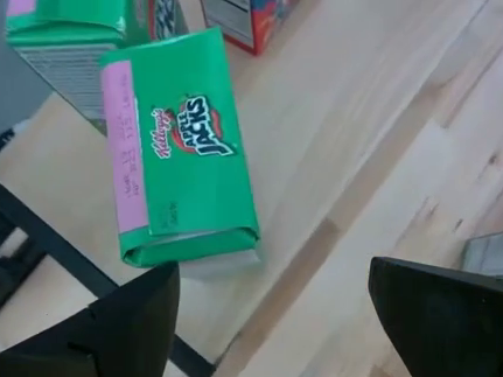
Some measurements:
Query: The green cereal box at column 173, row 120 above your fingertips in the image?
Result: yes
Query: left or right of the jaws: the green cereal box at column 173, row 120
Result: left
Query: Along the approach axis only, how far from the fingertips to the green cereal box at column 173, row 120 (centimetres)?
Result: 3.0 cm
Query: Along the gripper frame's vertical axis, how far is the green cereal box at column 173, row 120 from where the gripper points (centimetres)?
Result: up: 4.1 cm
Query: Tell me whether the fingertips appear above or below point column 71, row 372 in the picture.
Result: above
